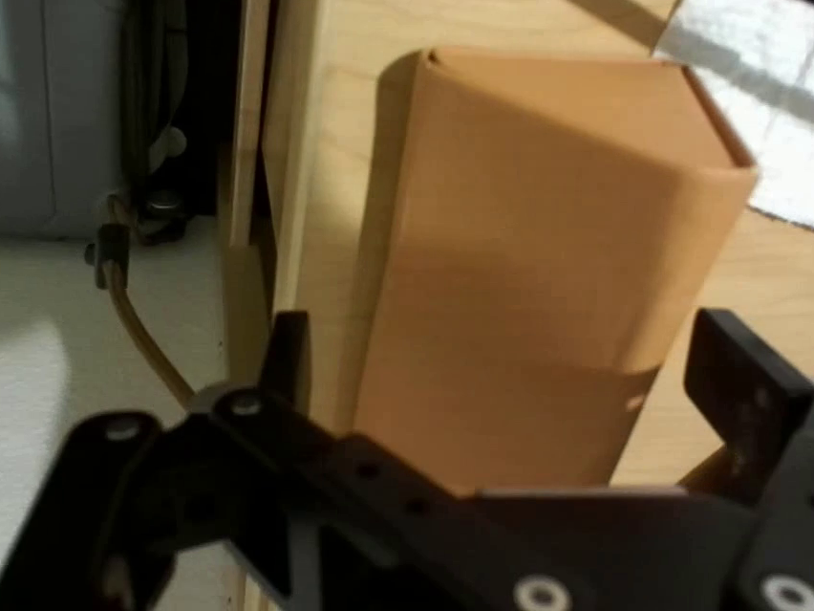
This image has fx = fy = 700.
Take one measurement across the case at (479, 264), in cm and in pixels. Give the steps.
Real span ≈ 8.0 cm
Opposite edges: (358, 247), (697, 297)
Apparent span = √((697 - 358)² + (297 - 247)²) = 343 px
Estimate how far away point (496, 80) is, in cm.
14.6
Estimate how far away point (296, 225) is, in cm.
17.4
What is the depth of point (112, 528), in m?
0.087
